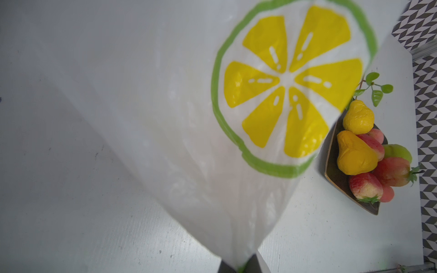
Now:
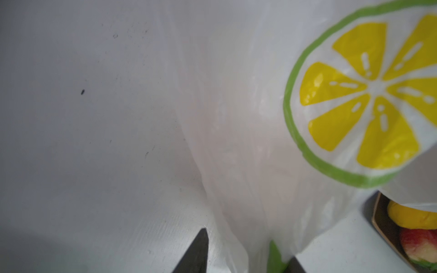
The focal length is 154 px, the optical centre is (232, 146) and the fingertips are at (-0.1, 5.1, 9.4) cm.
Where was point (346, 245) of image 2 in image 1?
[306, 200]
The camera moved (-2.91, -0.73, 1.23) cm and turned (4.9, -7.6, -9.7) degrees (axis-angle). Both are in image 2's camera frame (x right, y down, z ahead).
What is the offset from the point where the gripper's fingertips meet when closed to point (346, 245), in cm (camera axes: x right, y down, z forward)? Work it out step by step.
Same point in image 1: (306, 200)
Lens distortion: small
Corrected for the turn = (306, 200) rotated by (-4.9, 7.6, 9.7) degrees = (324, 235)
Disparity in x = 324 - 346 = -22 px
Pixels from centre = 324 - 232 = 92 px
Depth = (focal length * move right - pixels from centre * move ahead) / disparity = (154 * (-2.91) - 92 * 1.23) / (-22) = (-448.14 - 113.16) / (-22) = -561.3 / (-22) = 25.5 cm
Right of the camera: about 18.7 cm
Down from the camera: about 15.2 cm
From the fingertips = (right, down, depth) - fingertips = (18.7, 15.2, 25.5) - (-0.1, 5.1, 9.4) = (18.8, 10.1, 16.1) cm
Would the fingertips close on that exact spot? no
